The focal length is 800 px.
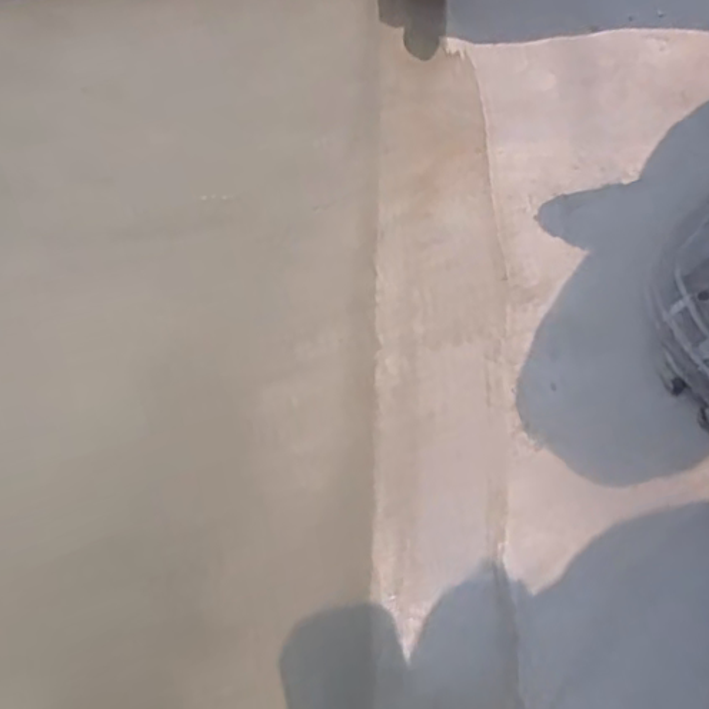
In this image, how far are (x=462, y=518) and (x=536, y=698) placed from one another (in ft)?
0.260

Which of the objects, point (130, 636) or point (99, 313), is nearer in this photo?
point (130, 636)

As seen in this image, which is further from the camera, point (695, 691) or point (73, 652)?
point (73, 652)

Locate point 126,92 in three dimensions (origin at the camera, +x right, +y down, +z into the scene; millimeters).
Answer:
(-149, -175, 534)

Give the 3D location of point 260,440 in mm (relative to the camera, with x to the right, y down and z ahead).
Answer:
(-44, 41, 407)

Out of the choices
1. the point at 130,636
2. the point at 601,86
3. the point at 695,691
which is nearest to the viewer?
the point at 695,691

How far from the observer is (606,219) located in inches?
17.30

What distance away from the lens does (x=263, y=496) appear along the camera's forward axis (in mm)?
392

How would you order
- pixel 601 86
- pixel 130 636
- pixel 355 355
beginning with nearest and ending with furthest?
pixel 130 636 < pixel 355 355 < pixel 601 86

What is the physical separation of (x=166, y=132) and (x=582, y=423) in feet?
1.037

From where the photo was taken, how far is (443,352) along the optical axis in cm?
41.5

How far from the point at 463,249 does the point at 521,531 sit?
0.157 meters

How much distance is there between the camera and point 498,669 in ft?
1.154

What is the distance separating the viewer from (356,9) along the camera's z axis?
1.751ft

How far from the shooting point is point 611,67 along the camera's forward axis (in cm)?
49.6

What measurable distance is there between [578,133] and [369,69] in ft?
0.470

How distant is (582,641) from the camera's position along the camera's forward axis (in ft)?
1.156

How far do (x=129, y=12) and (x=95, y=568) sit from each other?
1.252 feet

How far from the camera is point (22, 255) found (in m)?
0.486

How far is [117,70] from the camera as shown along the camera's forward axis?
542mm

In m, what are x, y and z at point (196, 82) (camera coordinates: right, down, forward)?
(-0.104, -0.183, 0.532)

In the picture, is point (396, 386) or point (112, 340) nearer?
point (396, 386)

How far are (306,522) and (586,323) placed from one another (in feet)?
0.571
